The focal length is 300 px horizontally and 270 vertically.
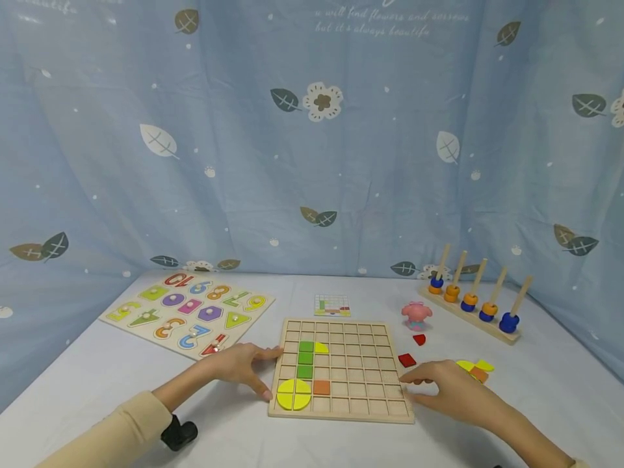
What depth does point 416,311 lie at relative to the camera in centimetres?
63.0

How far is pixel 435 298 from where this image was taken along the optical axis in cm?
71.4

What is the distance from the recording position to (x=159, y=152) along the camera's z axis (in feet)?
2.068

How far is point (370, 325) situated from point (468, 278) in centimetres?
34.7

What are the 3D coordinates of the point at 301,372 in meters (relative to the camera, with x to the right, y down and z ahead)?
(-0.018, 0.263, 0.516)

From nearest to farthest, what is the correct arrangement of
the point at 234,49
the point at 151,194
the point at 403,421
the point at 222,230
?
the point at 403,421
the point at 234,49
the point at 151,194
the point at 222,230

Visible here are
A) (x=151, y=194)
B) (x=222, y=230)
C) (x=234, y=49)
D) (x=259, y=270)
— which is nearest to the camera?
(x=234, y=49)

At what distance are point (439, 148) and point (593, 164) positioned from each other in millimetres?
273

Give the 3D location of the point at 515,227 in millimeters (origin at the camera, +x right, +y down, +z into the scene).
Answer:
(486, -17, 716)

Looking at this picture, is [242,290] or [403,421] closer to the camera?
[403,421]

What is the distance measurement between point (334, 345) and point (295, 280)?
0.252 m

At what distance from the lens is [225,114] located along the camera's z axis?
0.619m

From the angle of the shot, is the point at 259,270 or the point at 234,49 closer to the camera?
the point at 234,49

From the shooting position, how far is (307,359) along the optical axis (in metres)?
0.544

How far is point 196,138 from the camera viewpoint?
2.073 ft

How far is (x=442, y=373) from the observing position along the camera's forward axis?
414 millimetres

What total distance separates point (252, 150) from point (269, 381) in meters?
0.499

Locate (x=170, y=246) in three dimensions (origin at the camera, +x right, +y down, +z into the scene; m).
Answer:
(-0.351, 0.036, 0.748)

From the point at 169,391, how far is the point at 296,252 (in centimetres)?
45.7

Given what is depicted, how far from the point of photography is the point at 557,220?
0.633 metres

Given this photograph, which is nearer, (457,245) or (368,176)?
(368,176)

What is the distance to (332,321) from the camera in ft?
2.099

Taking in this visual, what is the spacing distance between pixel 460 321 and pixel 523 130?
1.556 feet
